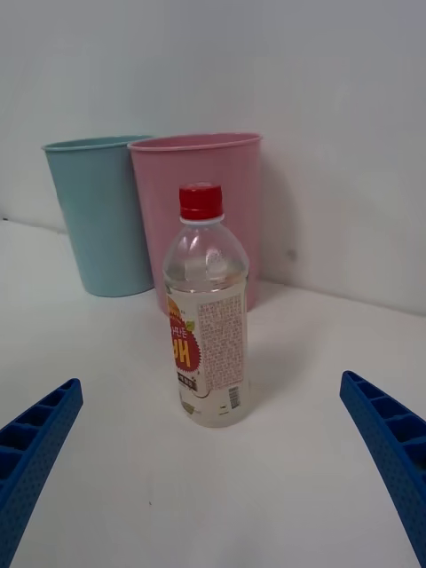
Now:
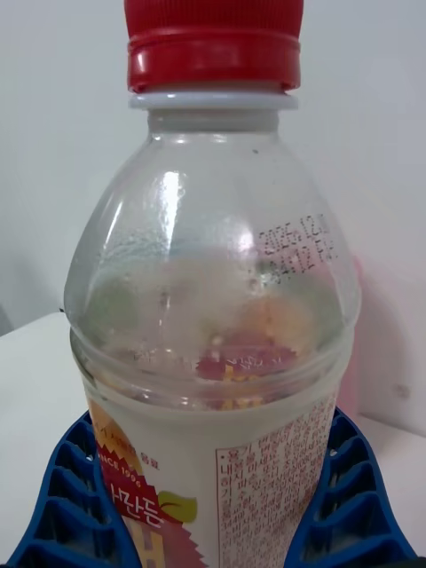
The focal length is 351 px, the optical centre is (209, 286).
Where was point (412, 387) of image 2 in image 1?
[298, 249]
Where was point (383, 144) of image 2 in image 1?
[287, 46]
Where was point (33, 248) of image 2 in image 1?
out of view
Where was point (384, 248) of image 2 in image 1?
[284, 134]
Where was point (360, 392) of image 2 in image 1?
[263, 259]
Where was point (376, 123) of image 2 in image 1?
[283, 28]
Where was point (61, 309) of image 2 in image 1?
[4, 215]
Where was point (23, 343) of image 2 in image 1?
out of view
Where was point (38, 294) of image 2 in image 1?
out of view
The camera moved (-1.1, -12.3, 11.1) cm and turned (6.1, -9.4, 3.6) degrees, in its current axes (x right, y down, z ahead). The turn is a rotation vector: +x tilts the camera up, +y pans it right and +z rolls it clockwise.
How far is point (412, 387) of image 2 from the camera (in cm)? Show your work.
Match in image 1: (298, 249)
Lens distortion: small
Without the rotation = (298, 249) rotated by (-6.1, 9.4, -3.6) degrees = (360, 278)
Shift in y = 278 - 387 = -109 px
Pixels from centre = 278 - 286 = -8 px
Depth = (focal length · move down - pixels from centre · move ahead) / shift = (351 · (-12.3) - (-8) · 11.1) / (-109) = (-4317.3 - (-88.8)) / (-109) = -4228.5 / (-109) = 38.8 cm
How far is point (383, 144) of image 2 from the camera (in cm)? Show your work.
Match in image 1: (287, 46)
Lens distortion: too large to triangulate
Depth ≈ 30.9 cm
